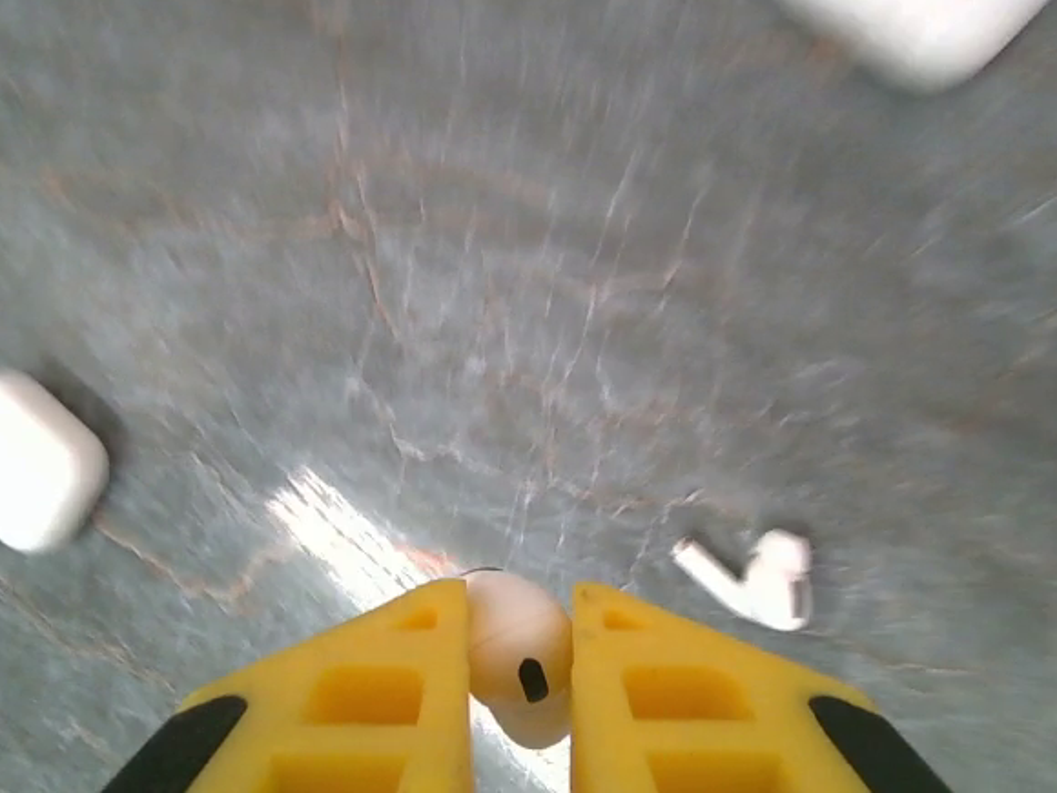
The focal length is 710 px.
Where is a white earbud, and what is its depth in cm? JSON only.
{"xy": [518, 644], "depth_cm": 8.2}
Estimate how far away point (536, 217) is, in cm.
20.3
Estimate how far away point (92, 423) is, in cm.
24.2
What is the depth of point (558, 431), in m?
0.20
